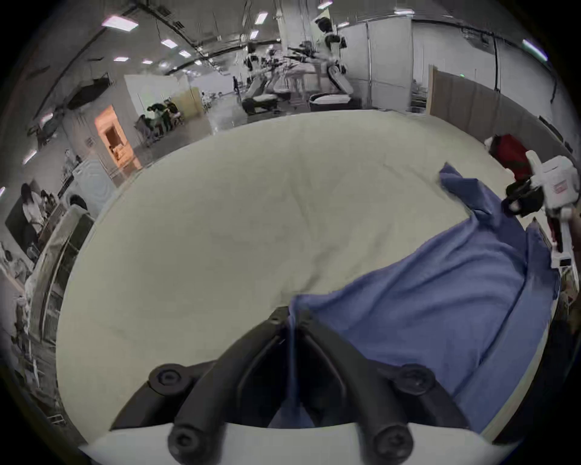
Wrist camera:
**Question:** Please compare point <372, 126> and point <158, 154> and say which is nearer to the camera.
**Answer:** Point <372, 126>.

**Question:** Guess how far point <301, 176> is from the lens.
**Answer:** Approx. 31.9 cm.

**Question:** Between point <218, 160> and point <388, 284>, which is further from where the shot was taken?
**Answer:** Point <218, 160>.

**Question:** How far is point <263, 292> from me, looking through this camera?
**Answer:** Approx. 18.2 cm.

**Question:** How far is point <182, 354> from where the picture was taken?
**Answer:** Approx. 13.8 cm.

**Question:** How far off is point <388, 284> from point <158, 154>?
**Answer:** Approx. 436.5 cm.

**Question:** Next, the distance between point <263, 292> and point <182, 354>.
**Answer:** Approx. 12.6 cm.

